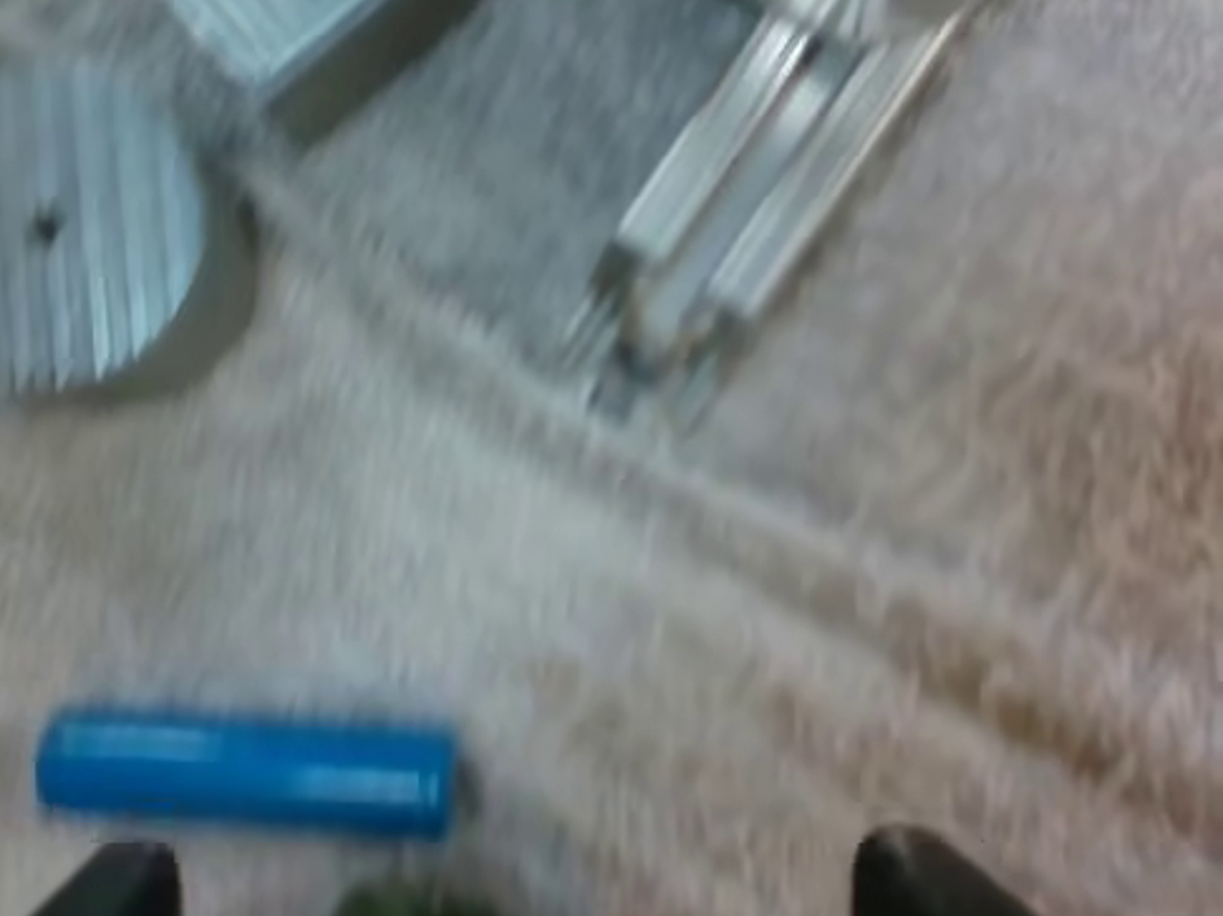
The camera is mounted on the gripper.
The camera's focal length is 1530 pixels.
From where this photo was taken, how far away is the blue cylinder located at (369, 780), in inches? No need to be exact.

Its depth is about 9 inches.

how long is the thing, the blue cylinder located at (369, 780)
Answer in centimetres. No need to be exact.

It measures roughly 6 centimetres.

